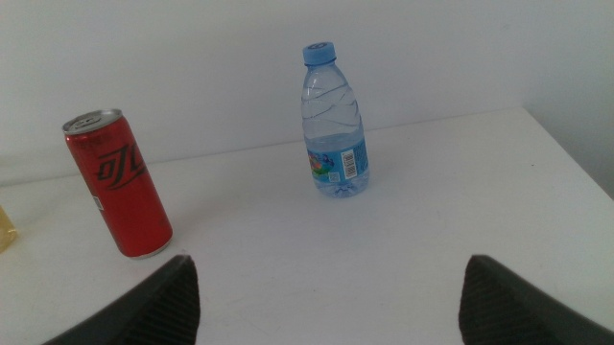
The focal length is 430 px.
Right now, the red can seen at (116, 182) is 0.343m from the gripper tips.
